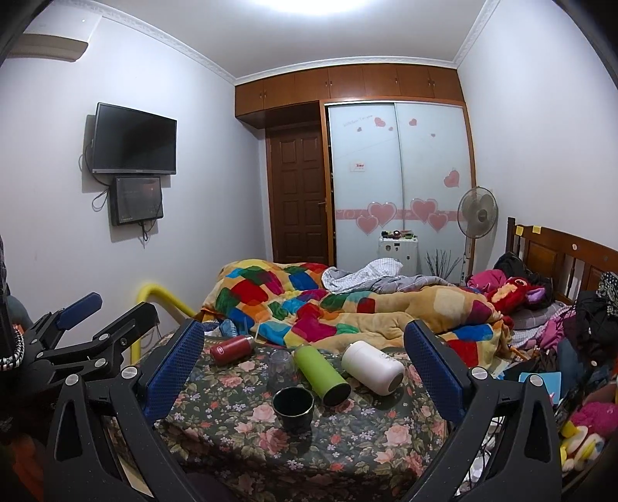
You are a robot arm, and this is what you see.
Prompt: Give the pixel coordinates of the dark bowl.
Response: 292,408

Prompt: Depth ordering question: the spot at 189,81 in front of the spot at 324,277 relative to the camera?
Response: no

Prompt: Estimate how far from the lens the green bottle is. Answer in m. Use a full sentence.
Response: Seen from the camera, the green bottle lies at a depth of 0.46m.

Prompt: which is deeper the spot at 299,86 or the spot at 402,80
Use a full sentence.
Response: Measured from the camera, the farther of the spot at 299,86 and the spot at 402,80 is the spot at 299,86.

